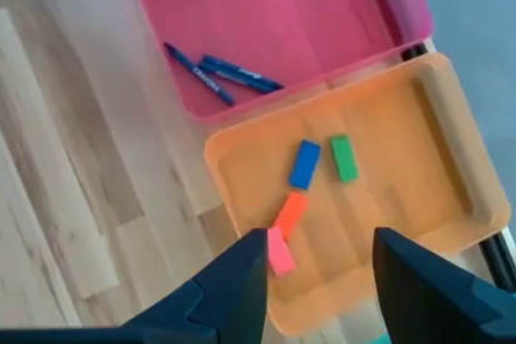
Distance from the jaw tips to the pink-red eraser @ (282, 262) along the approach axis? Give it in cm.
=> 24 cm
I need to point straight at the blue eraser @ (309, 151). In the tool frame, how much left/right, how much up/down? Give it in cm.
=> Right by 1 cm, down by 7 cm
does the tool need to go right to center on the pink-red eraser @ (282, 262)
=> No
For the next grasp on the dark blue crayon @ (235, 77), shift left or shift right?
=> Left
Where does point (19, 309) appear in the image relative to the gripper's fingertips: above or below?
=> Below
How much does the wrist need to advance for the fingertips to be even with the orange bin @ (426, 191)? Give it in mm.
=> 316 mm
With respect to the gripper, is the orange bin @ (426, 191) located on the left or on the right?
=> Right
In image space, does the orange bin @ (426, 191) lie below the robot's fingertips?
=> No
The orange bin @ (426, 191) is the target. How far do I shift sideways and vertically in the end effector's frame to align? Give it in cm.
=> Right by 14 cm, down by 12 cm
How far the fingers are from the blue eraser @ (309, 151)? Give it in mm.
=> 308 mm
